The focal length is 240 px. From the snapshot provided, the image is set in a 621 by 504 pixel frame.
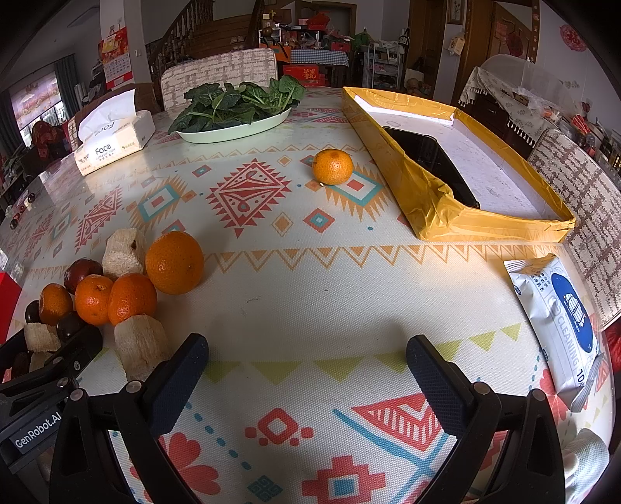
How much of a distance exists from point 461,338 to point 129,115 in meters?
0.488

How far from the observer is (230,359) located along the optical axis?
110mm

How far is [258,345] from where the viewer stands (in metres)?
0.115

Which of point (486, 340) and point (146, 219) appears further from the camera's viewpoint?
point (146, 219)

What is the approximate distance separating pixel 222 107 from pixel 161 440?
0.310 meters

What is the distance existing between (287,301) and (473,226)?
0.133 m

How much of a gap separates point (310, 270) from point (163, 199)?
0.162 meters

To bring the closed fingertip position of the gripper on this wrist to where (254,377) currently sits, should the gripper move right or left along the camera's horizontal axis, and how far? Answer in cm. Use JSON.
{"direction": "left", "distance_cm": 2.7}

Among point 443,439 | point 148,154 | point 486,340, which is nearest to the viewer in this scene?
point 443,439

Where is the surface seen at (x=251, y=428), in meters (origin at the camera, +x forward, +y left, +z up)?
(0.090, 0.026, -0.075)

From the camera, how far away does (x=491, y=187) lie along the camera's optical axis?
21.0cm

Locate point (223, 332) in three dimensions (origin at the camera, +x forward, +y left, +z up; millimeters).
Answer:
(119, 45, -35)

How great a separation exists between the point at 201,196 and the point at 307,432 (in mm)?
193

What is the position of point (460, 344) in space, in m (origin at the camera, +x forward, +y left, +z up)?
(0.112, -0.089, -0.044)

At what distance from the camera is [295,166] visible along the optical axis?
21.4 centimetres

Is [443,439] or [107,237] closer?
[443,439]

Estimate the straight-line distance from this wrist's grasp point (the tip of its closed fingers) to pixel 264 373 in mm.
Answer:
35

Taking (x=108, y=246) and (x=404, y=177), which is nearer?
(x=108, y=246)

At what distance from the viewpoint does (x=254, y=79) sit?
1.970 feet

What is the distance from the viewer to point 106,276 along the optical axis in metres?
0.115

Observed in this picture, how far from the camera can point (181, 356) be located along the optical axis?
8.4 centimetres

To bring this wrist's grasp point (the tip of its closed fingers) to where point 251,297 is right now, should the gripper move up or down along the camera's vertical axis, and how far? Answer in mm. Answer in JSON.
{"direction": "up", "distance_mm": 19}

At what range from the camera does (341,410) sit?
0.096 m

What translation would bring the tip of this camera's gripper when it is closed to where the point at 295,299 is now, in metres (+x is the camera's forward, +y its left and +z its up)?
(0.001, 0.007, 0.019)

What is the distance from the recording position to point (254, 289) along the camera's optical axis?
134 millimetres

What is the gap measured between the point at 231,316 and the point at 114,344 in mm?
85

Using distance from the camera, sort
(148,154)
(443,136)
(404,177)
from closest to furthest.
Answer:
(404,177) → (148,154) → (443,136)
